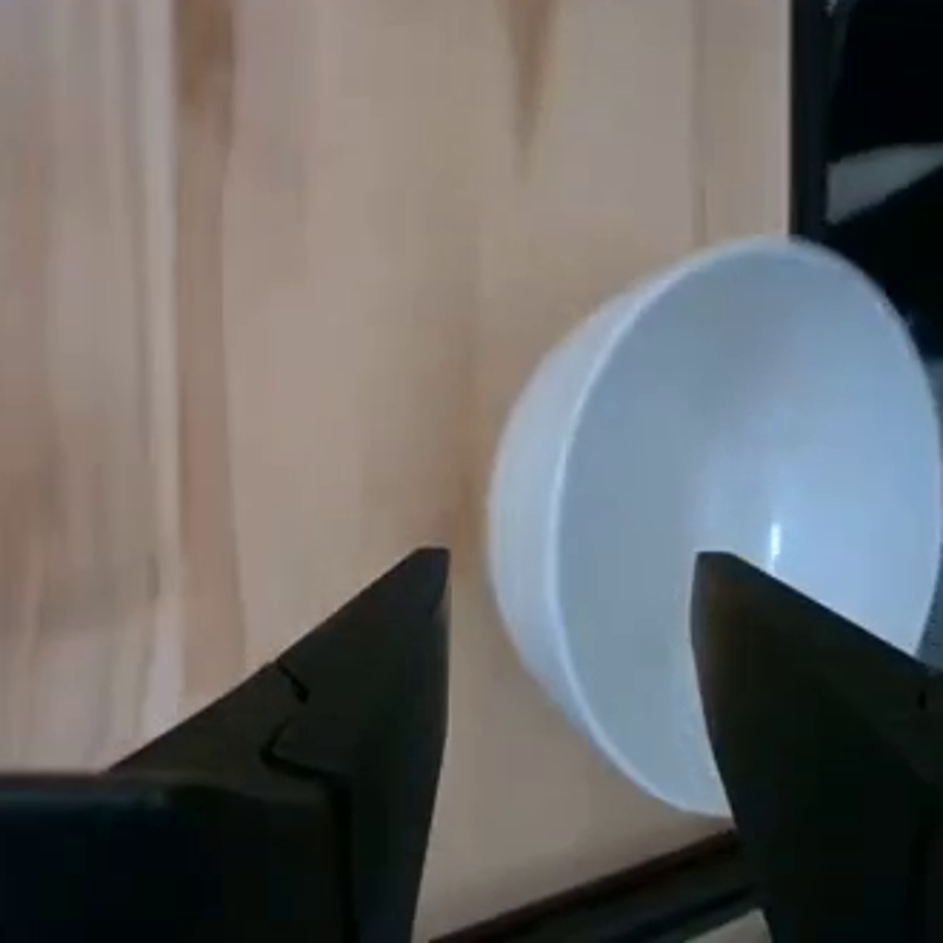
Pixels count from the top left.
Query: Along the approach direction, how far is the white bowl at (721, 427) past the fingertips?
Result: 18.5 centimetres
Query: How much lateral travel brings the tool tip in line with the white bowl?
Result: Right by 5.9 centimetres
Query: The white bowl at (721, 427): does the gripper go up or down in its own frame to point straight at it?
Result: Down
